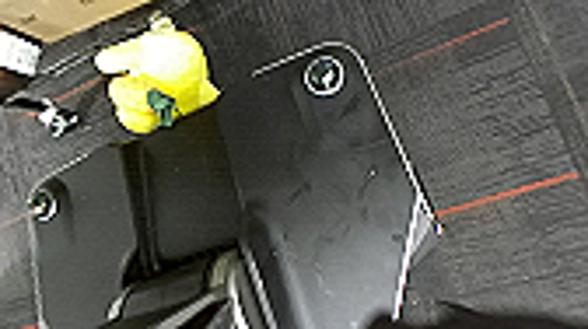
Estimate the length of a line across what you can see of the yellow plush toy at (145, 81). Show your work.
Physical size ~ 20.1 cm
Edge pixels: (113, 99), (202, 51)
Size in the image = sqrt((202 - 113)**2 + (99 - 51)**2) = 101 px
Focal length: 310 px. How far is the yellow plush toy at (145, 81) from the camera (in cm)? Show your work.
Distance from the camera = focal length * physical size / size in the image = 310 * 20.1 / 101 = 61.7 cm
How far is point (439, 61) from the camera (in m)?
0.655
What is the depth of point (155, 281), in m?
0.400
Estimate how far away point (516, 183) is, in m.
0.615
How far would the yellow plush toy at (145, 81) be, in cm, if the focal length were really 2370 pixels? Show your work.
Distance from the camera = focal length * physical size / size in the image = 2370 * 20.1 / 101 = 471.7 cm
